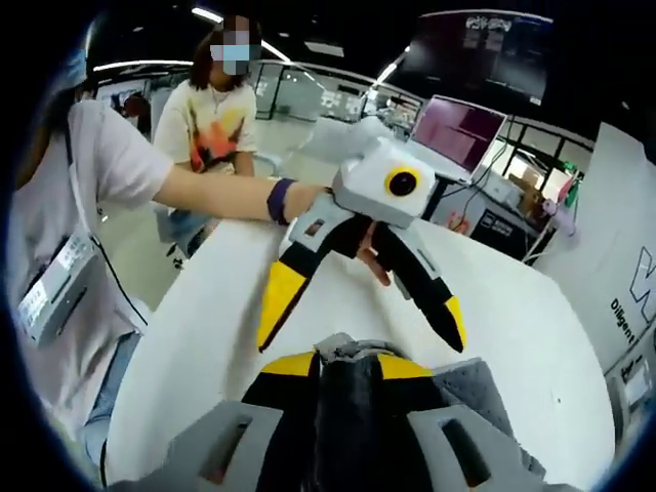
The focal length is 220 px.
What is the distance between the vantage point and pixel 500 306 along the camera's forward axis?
326mm

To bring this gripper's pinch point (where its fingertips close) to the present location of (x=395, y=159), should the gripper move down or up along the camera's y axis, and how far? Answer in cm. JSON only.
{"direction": "up", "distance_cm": 12.3}

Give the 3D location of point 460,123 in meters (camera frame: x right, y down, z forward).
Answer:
(0.373, -0.418, 0.512)

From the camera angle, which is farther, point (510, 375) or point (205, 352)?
point (510, 375)

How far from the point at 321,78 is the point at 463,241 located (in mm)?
6463

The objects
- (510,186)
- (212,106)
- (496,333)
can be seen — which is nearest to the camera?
(496,333)

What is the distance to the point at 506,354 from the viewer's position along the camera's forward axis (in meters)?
0.236

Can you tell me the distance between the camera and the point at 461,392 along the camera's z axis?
0.133m

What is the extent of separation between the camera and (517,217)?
5.434 feet

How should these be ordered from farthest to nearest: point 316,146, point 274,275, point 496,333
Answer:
point 316,146, point 496,333, point 274,275

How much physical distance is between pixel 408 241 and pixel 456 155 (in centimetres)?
53.7

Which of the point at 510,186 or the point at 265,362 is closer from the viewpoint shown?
the point at 265,362

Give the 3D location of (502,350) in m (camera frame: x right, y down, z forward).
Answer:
(0.245, 0.143, 0.241)

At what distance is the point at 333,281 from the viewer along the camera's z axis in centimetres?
26.0

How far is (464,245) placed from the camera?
482 millimetres

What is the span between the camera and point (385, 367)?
0.090 m

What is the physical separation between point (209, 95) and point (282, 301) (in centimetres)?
76.1

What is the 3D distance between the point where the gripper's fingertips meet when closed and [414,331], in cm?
13.3

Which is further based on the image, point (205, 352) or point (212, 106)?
point (212, 106)

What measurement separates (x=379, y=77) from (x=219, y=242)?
22.000 ft

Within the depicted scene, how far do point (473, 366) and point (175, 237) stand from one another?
791mm

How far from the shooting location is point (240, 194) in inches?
10.73

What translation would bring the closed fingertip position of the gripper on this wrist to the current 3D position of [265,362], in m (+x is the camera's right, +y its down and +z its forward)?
(-0.075, 0.034, 0.033)

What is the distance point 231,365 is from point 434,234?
1.511 ft

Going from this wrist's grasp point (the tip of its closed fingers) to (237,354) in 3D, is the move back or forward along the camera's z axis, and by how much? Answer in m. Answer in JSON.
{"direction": "forward", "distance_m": 0.028}

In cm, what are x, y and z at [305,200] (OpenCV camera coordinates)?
(-4.3, -6.7, 25.2)

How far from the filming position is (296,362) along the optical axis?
91mm
